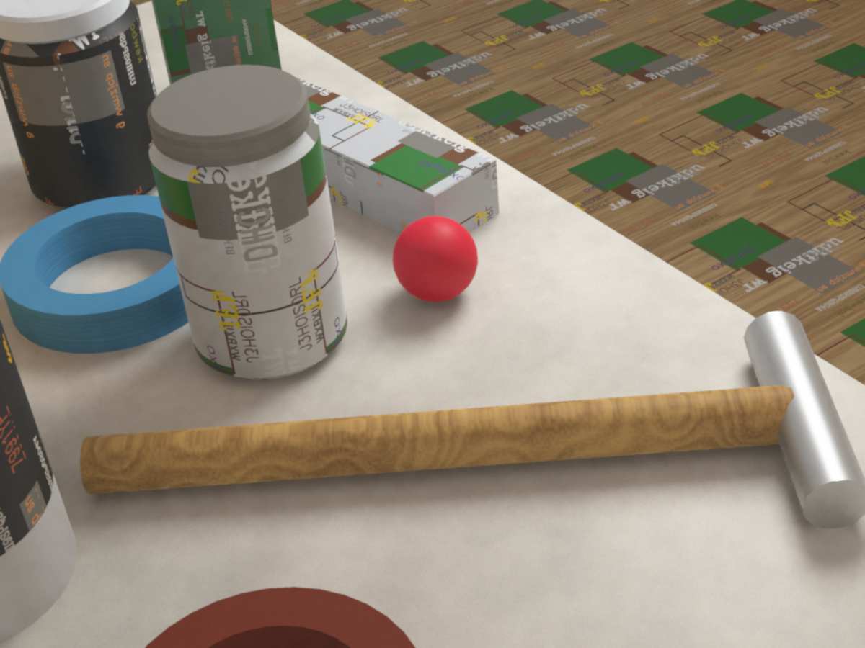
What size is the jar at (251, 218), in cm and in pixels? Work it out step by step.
Real size ≈ 14.5 cm
Edge pixels: (216, 67), (289, 375)
Size in the image = √((289 - 216)² + (375 - 67)²) = 317 px
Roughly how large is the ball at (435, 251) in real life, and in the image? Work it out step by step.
Real size ≈ 4.2 cm
Edge pixels: (435, 216), (435, 301)
Size in the image = 301 - 216 = 85 px
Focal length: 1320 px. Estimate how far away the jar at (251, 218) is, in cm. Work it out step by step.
Depth = focal length · real size / size in the image = 1320 · 14.5 / 317 = 60.4 cm
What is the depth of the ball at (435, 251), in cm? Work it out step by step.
Depth = focal length · real size / size in the image = 1320 · 4.2 / 85 = 65.2 cm
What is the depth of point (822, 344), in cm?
166.3
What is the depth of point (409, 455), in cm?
55.5
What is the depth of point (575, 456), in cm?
55.8
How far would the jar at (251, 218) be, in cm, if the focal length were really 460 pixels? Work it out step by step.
Depth = focal length · real size / size in the image = 460 · 14.5 / 317 = 21.0 cm
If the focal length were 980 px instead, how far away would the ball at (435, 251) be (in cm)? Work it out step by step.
Depth = focal length · real size / size in the image = 980 · 4.2 / 85 = 48.4 cm
